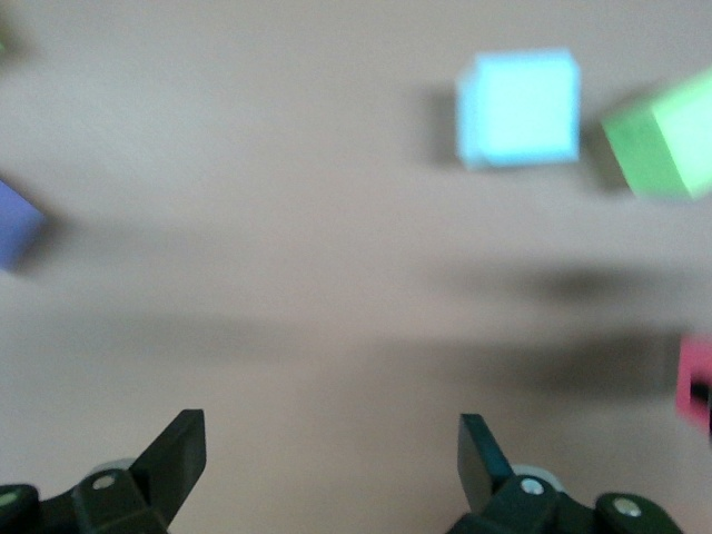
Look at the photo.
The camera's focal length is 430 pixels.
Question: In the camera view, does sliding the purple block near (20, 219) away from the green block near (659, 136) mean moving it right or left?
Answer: left

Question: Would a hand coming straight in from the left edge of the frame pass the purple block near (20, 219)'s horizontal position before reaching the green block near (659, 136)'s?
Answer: yes

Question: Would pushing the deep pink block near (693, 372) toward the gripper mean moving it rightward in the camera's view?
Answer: no

